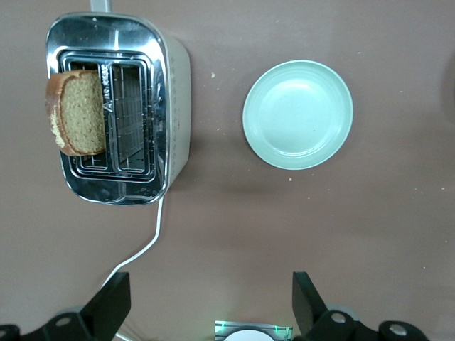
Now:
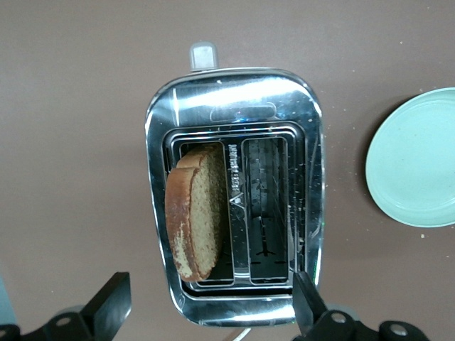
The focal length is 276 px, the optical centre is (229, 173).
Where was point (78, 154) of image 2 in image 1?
[21, 80]
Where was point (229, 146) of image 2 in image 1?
[102, 66]
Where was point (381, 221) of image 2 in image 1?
[259, 163]
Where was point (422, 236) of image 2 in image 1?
[290, 179]
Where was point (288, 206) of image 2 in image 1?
[142, 114]
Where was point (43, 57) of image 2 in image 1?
out of view
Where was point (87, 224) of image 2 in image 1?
[26, 141]
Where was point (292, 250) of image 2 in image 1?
[146, 148]
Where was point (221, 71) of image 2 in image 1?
[98, 12]
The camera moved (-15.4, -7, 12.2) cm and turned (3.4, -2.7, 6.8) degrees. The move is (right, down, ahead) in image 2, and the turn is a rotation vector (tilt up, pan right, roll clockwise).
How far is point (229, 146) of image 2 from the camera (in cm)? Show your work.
Same point in image 1: (102, 66)
Lens distortion: small
Corrected for the turn = (102, 66) rotated by (-3.4, 2.7, -6.8) degrees = (109, 101)
Disparity in x = 109 - 229 = -120 px
Pixels from centre = 109 - 229 = -120 px
Depth = (focal length * move right - pixels from centre * move ahead) / disparity = (276 * (-15.4) - (-120) * 12.2) / (-120) = (-4250.4 - (-1464)) / (-120) = -2786.4 / (-120) = 23.2 cm
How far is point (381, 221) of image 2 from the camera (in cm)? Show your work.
Same point in image 1: (259, 163)
Lens distortion: small
Corrected for the turn = (259, 163) rotated by (-3.4, 2.7, -6.8) degrees = (272, 175)
Disparity in x = 272 - 381 = -109 px
Pixels from centre = 272 - 229 = 43 px
Depth = (focal length * move right - pixels from centre * move ahead) / disparity = (276 * (-15.4) - 43 * 12.2) / (-109) = (-4250.4 - 524.6) / (-109) = -4775 / (-109) = 43.8 cm
